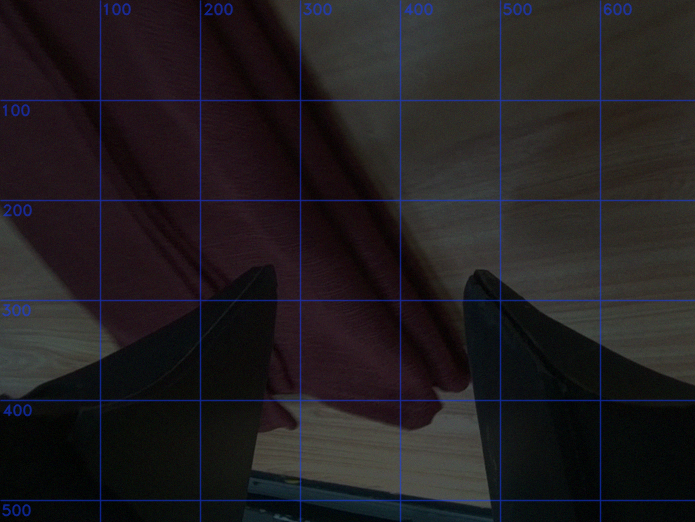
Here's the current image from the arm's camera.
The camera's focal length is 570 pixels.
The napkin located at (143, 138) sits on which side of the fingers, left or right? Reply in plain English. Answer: Left, no doubt.
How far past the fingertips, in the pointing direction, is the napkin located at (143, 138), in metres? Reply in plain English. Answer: Approximately 0.064 m.
